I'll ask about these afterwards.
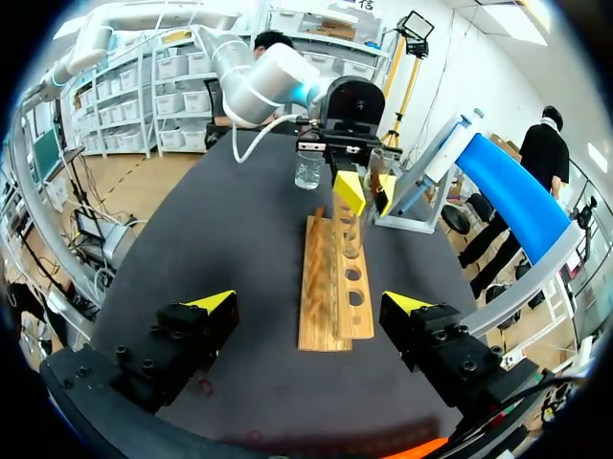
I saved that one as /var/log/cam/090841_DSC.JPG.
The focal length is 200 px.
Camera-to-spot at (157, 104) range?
It's about 1.4m away.
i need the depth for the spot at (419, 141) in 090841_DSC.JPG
It's about 2.2m away.
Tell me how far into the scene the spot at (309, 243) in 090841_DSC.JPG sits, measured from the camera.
Around 0.3m.
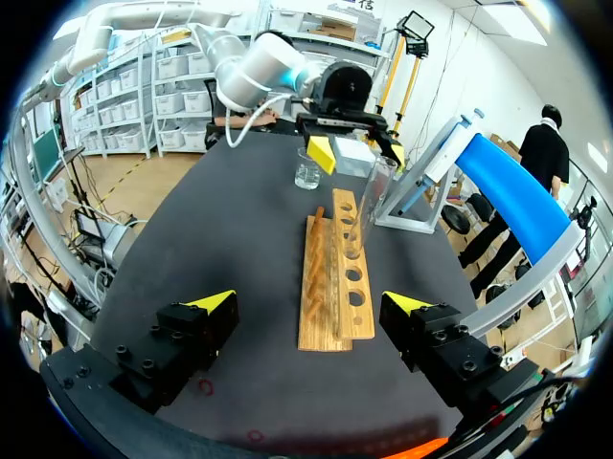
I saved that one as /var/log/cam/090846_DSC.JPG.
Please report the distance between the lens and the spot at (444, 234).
Maybe 0.4m.
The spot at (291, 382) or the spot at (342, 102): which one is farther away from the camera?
The spot at (342, 102), by depth.
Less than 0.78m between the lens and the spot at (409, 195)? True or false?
true
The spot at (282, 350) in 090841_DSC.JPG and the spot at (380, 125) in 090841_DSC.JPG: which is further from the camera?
It's the spot at (380, 125) in 090841_DSC.JPG.
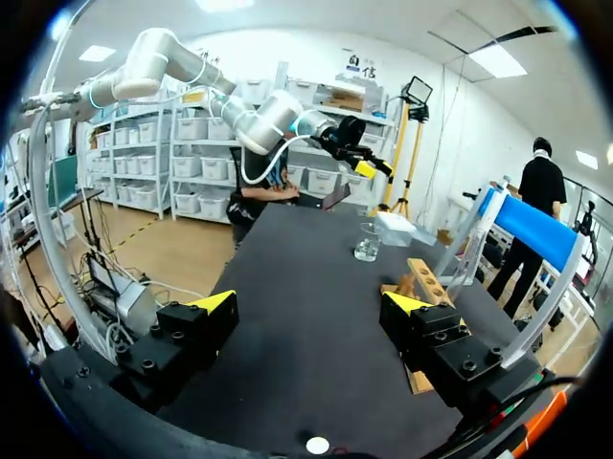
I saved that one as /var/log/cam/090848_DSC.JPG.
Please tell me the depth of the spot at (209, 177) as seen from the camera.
Looks like 1.9m.
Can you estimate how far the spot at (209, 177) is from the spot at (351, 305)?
I get 2.0m.
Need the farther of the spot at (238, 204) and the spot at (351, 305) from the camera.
The spot at (238, 204) is more distant.
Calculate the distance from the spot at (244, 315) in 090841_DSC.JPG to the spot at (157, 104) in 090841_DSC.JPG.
Roughly 2.4m in a straight line.
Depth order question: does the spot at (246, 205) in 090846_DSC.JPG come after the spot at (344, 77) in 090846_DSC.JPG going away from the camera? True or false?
true
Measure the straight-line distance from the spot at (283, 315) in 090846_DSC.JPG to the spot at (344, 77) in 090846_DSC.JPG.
My estimate is 0.3m.
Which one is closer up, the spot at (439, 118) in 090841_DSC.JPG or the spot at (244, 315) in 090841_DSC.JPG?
The spot at (244, 315) in 090841_DSC.JPG is the nearer one.
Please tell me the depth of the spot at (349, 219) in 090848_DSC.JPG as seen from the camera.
It's about 0.8m away.
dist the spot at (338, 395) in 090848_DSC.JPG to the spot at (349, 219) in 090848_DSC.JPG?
It's about 0.6m.
